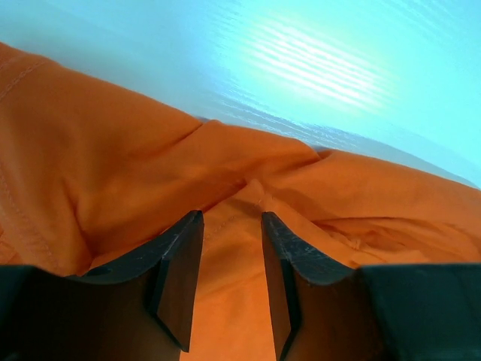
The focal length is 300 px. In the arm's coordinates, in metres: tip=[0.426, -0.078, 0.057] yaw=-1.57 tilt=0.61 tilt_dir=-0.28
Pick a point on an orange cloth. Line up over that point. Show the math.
Orange cloth: pixel (104, 165)
Spot straight below the gripper: (224, 200)
Gap right in the image ≈ -0.064 m
Gap up in the image ≈ 0.024 m
Image right, in the arm's axes = (cos(yaw), sin(yaw)) = (cos(-1.57), sin(-1.57)) = (0.001, -1.000)
Image up, in the arm's axes = (-sin(yaw), cos(yaw)) = (1.000, 0.001)
Move = gap right × image right + gap up × image up = -0.064 × (0.001, -1.000) + 0.024 × (1.000, 0.001) = (0.024, 0.064) m
Target = tip + move = (0.426, -0.078) + (0.024, 0.064) = (0.450, -0.014) m
Distance to move = √(0.024² + 0.064²) = 0.068 m
Lined up before the move (within 0.02 m)? 0.068 ≥ 0.02, so no
